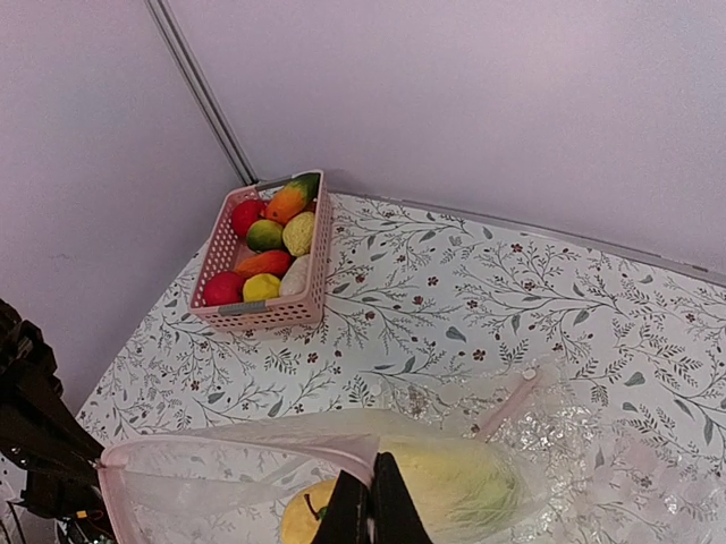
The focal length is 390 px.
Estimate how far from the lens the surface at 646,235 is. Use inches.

Around 19.5 inches

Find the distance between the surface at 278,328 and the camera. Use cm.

Around 59.9 centimeters

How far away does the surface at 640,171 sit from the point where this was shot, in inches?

Around 16.9 inches

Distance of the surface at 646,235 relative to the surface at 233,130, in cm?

Around 84.9 centimeters

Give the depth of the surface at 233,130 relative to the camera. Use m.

Around 0.811 meters

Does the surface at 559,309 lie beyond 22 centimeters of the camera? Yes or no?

Yes

